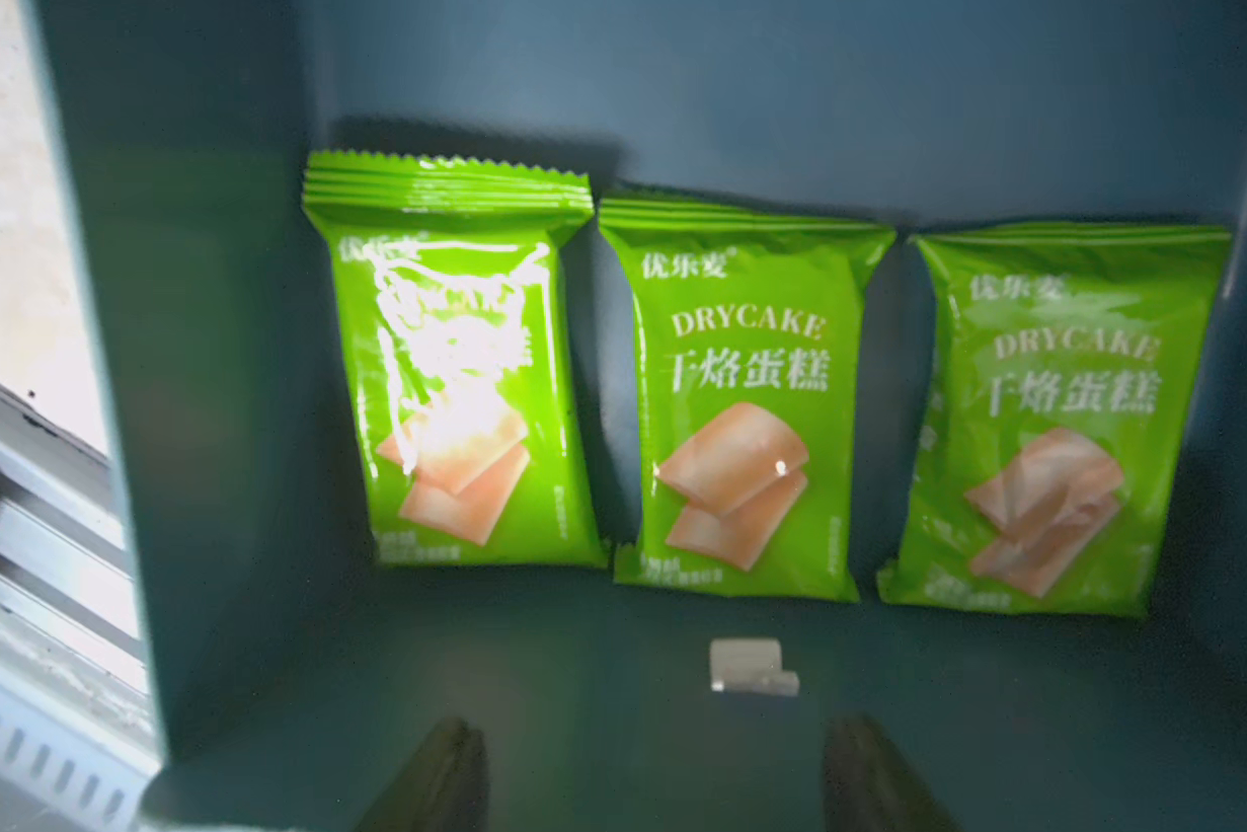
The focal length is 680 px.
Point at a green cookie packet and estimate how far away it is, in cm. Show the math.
Pixel: (1073, 310)
Opposite edges: (1032, 612), (1074, 223)
Size in the image = sqrt((1074 - 1032)^2 + (612 - 223)^2) = 391 px
True size: about 10.2 cm
Distance from the camera = focal length * true size / size in the image = 680 * 10.2 / 391 = 17.7 cm
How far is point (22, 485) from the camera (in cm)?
24.6
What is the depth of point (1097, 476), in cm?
18.4
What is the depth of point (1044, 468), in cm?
18.4
